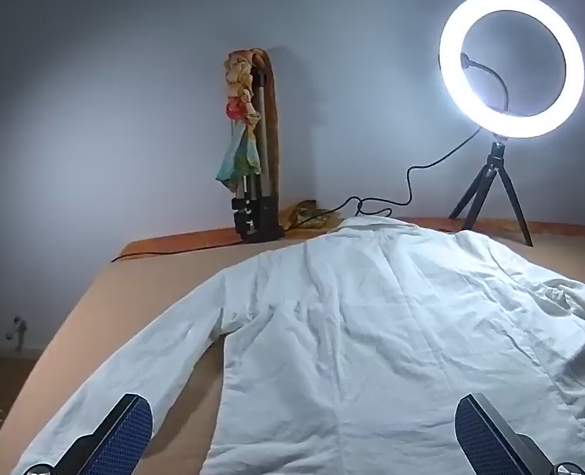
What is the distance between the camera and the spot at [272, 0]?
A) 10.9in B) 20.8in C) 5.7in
B)
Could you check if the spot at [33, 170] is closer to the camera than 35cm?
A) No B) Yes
A)
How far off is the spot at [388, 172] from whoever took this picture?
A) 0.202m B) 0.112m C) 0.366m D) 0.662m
D)
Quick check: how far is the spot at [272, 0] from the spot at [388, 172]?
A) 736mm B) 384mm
B)
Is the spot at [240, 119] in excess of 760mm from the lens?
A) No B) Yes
A)
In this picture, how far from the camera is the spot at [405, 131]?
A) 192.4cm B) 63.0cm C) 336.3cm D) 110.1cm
B)
